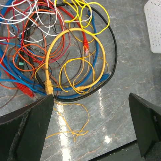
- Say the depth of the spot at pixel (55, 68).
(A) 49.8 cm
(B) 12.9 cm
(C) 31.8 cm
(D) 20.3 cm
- (C)
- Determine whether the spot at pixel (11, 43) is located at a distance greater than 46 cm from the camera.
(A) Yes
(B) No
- (B)
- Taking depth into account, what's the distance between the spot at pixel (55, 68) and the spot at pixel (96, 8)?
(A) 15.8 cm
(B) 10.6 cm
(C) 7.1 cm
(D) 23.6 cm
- (D)
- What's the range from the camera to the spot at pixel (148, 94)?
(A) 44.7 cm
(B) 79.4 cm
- (A)
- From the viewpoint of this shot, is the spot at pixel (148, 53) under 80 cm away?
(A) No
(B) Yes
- (B)
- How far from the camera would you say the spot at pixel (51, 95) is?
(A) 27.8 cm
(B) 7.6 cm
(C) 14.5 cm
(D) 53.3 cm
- (C)
